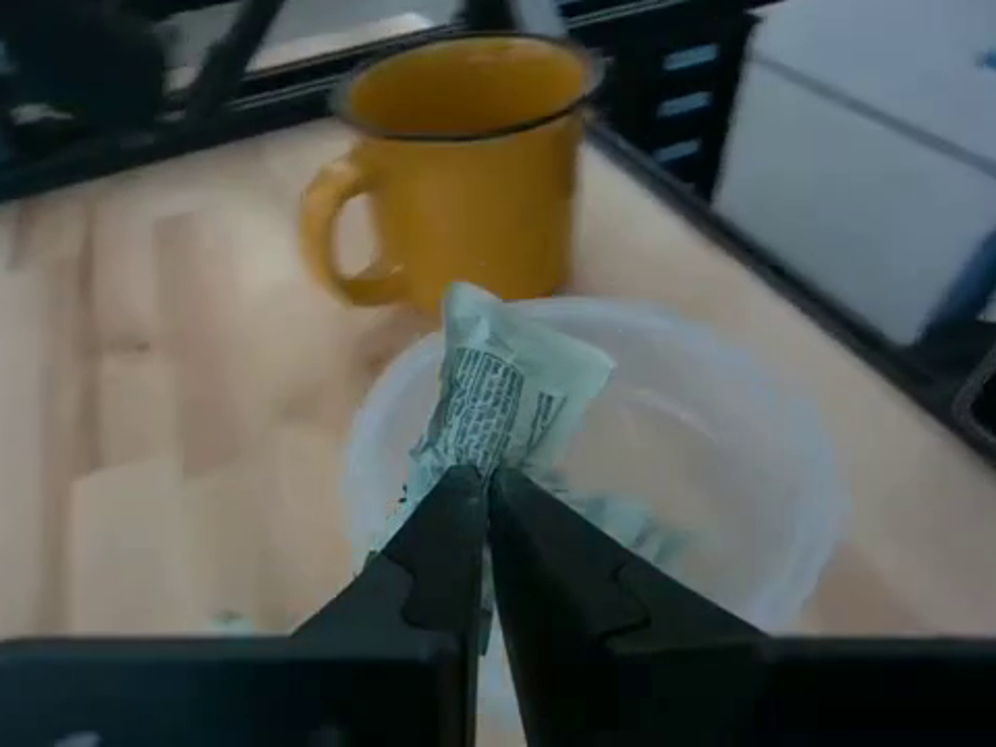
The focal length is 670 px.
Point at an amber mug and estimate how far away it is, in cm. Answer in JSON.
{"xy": [463, 111], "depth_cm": 31.9}
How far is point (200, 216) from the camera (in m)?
0.41
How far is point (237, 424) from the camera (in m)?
0.28
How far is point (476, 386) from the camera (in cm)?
13.2
